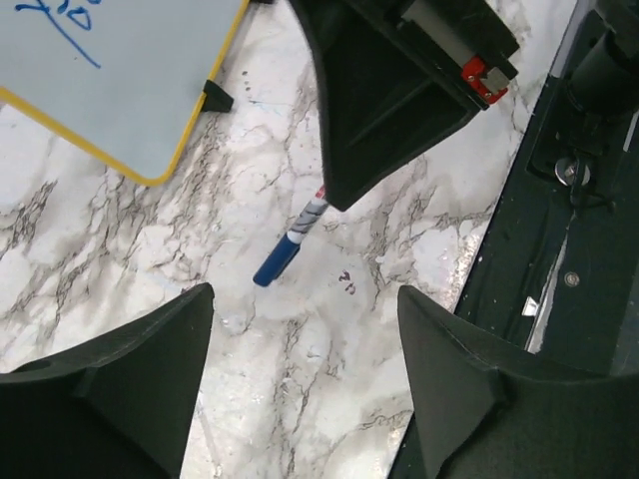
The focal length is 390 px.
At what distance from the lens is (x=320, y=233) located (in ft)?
1.124

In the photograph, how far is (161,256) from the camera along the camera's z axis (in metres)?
0.340

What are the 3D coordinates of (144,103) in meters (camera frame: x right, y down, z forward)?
(-0.142, -0.113, 0.310)

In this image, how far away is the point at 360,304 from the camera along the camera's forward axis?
324 millimetres

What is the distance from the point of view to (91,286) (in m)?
0.334

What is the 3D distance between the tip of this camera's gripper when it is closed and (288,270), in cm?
18.6

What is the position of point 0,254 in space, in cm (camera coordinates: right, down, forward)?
(-28.7, 1.0, 34.5)

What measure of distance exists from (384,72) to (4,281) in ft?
1.211

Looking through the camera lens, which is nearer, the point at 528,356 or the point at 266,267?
the point at 528,356

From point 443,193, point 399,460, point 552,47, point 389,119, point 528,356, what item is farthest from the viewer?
point 552,47

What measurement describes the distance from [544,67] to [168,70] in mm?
357

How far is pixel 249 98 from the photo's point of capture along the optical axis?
384mm

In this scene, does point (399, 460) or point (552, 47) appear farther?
point (552, 47)

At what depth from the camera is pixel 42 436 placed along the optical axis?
0.192ft

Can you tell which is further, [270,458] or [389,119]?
[270,458]

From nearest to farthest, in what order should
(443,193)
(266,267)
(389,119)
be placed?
(389,119) → (266,267) → (443,193)

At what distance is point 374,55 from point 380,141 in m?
0.037

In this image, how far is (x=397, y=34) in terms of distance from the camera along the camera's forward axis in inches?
4.97

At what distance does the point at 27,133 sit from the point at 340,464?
1.372 ft

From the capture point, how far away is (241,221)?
348 mm

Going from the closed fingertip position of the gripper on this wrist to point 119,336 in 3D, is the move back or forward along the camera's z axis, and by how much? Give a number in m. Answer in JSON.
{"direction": "back", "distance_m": 0.056}

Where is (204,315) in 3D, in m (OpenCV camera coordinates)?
(-0.041, 0.025, 0.137)

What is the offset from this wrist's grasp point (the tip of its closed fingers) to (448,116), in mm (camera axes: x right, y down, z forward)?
(57, -70, 7)

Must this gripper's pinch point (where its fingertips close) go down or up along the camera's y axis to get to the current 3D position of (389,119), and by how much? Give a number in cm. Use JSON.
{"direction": "up", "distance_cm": 7.1}

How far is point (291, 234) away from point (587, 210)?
27.8 cm

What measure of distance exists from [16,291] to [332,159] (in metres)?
0.322

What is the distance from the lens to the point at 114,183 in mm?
361
